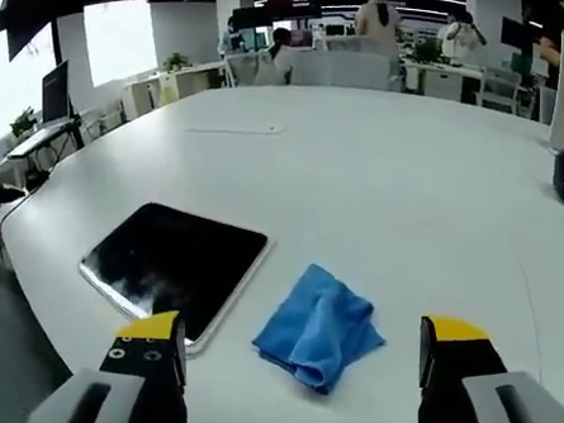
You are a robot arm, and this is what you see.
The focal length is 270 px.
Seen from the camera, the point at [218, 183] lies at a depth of 42.8 cm.
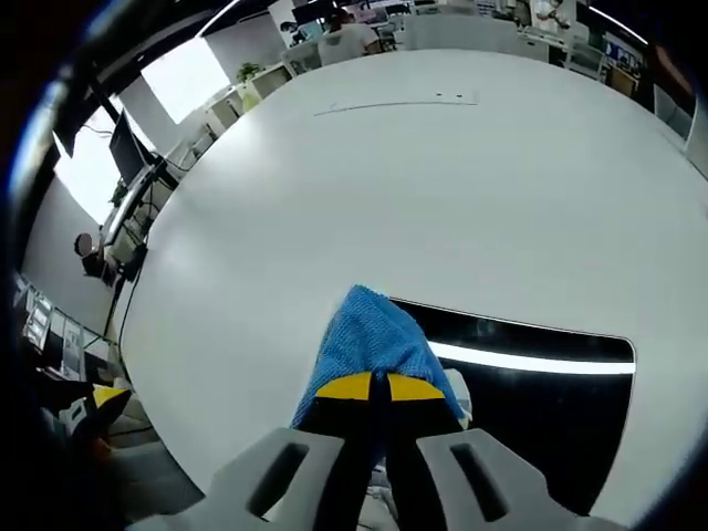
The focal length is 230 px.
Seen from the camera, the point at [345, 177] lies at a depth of 23.2 cm.
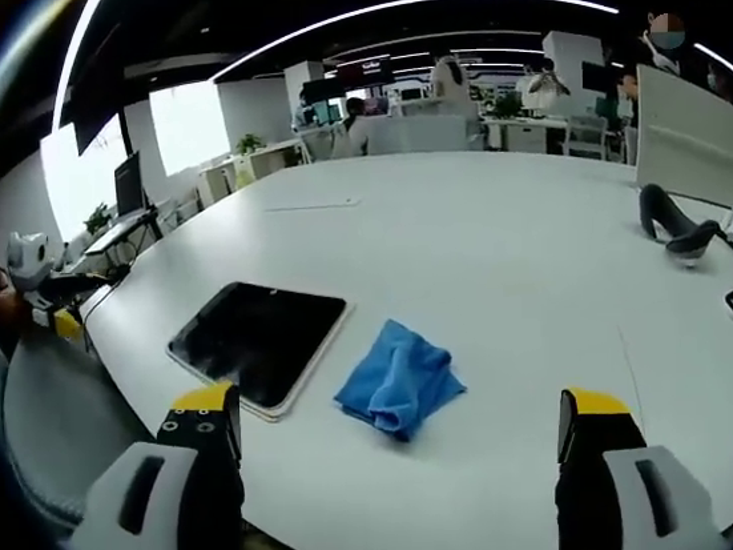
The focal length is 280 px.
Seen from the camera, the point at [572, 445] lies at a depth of 6.0 cm.
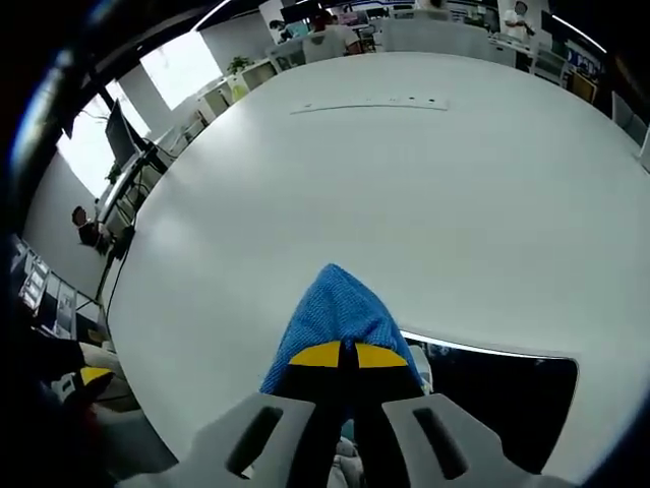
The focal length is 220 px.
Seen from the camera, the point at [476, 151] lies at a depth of 18.2 cm.
